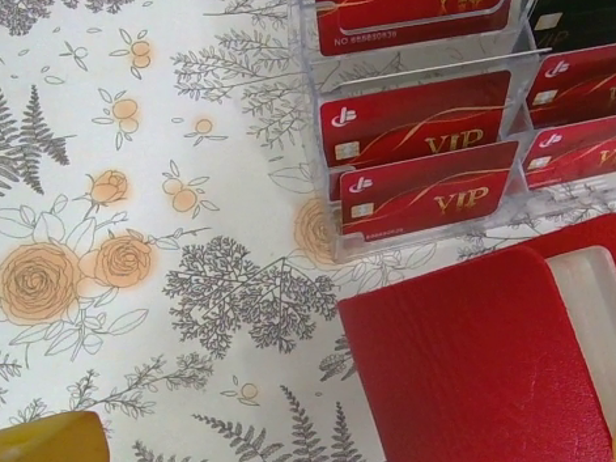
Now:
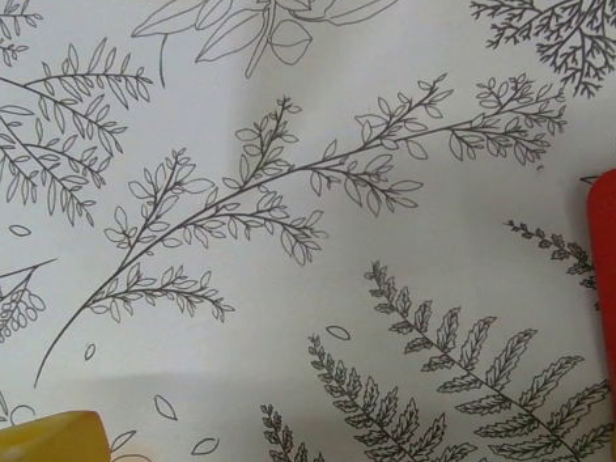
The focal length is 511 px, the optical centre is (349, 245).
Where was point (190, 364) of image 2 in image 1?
out of view
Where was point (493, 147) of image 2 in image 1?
[185, 383]
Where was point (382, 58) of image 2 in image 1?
[135, 348]
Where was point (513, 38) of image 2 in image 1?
[190, 337]
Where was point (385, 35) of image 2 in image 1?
[136, 339]
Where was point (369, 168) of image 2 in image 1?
[132, 398]
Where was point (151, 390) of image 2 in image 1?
out of view
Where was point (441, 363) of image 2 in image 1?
out of view
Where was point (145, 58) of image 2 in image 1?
[18, 355]
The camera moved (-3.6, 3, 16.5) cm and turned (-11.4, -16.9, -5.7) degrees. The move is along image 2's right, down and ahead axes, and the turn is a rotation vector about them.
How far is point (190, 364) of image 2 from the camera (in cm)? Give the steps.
In image 1: out of view, so can't triangulate
Depth: about 11.1 cm
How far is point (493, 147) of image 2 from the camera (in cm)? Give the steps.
In image 1: (185, 383)
Lens distortion: small
Corrected for the turn = (185, 383) rotated by (11.4, 16.9, 5.7) degrees = (337, 265)
Shift in x = 337 - 493 = -156 px
Pixels from centre = 337 - 349 = -12 px
Depth = (focal length * move right - pixels from centre * move ahead) / shift = (511 * (-3.6) - (-12) * 16.5) / (-156) = (-1839.6 - (-198)) / (-156) = -1641.6 / (-156) = 10.5 cm
